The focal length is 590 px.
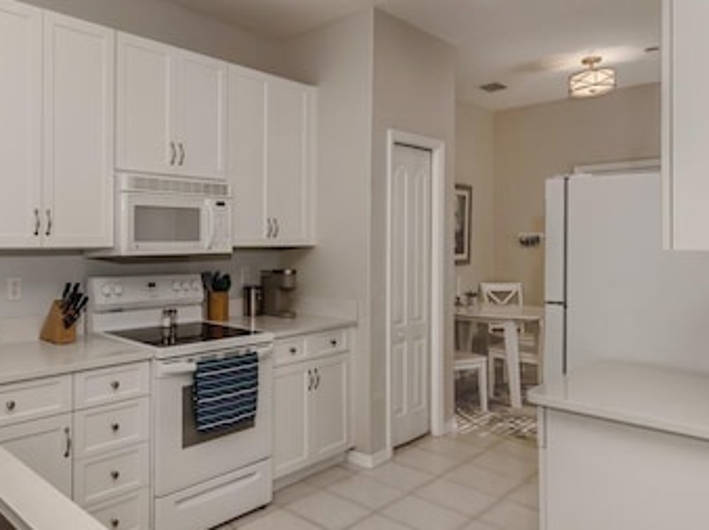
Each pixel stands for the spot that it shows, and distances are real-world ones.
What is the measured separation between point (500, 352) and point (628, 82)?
2.76 m

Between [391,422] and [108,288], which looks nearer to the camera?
[108,288]

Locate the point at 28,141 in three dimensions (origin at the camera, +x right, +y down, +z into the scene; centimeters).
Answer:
(-142, -54, 244)

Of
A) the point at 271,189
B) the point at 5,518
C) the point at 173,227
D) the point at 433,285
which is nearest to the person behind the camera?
the point at 5,518

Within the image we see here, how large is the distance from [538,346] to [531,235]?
1519 mm

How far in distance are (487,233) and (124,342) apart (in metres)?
5.13

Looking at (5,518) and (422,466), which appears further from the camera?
(422,466)

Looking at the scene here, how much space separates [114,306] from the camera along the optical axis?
2956mm

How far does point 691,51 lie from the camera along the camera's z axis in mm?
1858

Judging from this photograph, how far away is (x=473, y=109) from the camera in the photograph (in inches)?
274

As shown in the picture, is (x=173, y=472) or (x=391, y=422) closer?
(x=173, y=472)

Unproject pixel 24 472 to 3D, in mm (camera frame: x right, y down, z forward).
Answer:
(-711, 448, 1148)

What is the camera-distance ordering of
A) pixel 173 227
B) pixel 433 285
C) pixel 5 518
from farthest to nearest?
pixel 433 285
pixel 173 227
pixel 5 518

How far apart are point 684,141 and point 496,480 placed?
2416 mm

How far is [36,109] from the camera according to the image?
8.10ft

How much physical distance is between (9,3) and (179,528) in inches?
96.2

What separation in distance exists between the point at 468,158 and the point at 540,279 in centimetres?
150

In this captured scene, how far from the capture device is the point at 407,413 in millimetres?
4187

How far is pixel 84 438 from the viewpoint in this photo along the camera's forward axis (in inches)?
90.7

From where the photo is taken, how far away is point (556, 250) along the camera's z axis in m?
3.20

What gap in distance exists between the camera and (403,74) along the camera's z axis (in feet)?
13.6

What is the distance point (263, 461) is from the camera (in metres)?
3.06

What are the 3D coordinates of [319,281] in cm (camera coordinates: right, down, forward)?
(-26, 13, 401)
